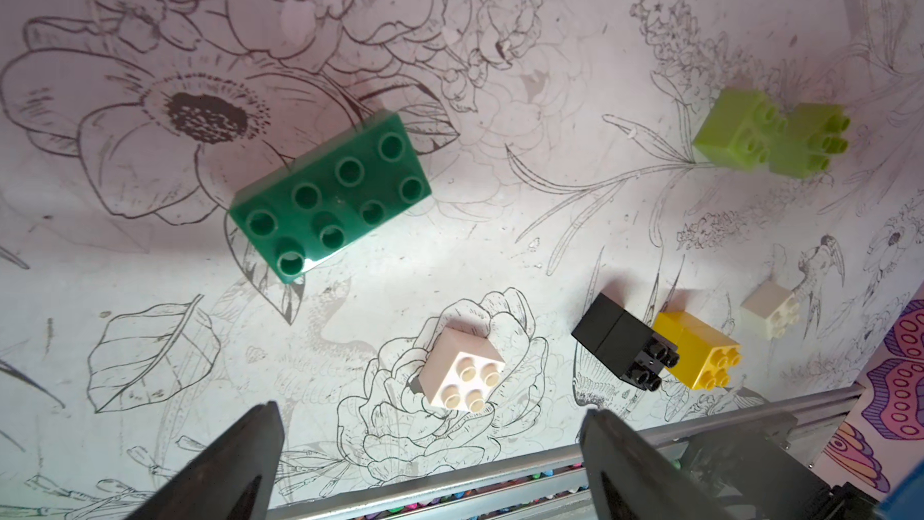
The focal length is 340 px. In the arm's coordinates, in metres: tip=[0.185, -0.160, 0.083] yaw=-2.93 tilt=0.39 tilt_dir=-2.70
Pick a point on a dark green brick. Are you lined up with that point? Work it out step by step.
Dark green brick: pixel (332, 198)
Where the gripper would land: (375, 290)
Gap right in the image ≈ -0.016 m
Gap up in the image ≈ 0.049 m
Image right, in the arm's axes = (cos(yaw), sin(yaw)) = (cos(-2.93), sin(-2.93)) = (-0.978, -0.210)
Image up, in the arm's axes = (-sin(yaw), cos(yaw)) = (0.210, -0.978)
Move = gap right * image right + gap up * image up = -0.016 * (-0.978, -0.210) + 0.049 * (0.210, -0.978) = (0.026, -0.045) m
Goal = tip + move = (0.185, -0.160) + (0.026, -0.045) = (0.211, -0.205) m
Length of the move = sqrt(0.026^2 + (-0.045)^2) = 0.052 m
Lined up (within 0.02 m)? 0.052 >= 0.02, so no
